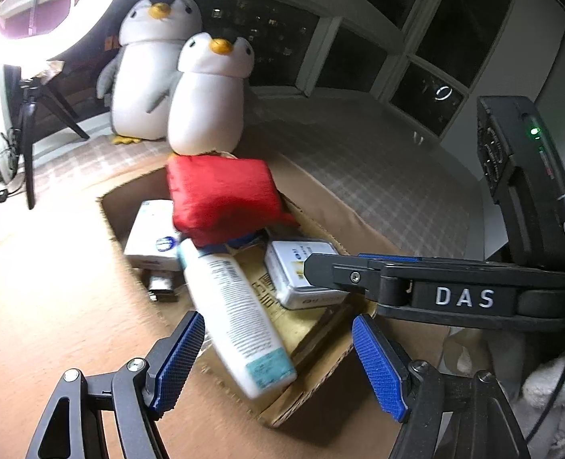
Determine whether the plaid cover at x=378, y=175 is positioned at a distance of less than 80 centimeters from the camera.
yes
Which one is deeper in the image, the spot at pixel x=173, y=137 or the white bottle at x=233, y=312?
The spot at pixel x=173, y=137, I'd say.
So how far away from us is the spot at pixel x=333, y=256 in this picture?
5.1 inches or so.
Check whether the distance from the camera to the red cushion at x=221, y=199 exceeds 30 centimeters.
no
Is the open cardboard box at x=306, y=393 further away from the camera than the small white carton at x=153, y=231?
no
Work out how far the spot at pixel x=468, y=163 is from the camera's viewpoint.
Maybe 40.0 inches.
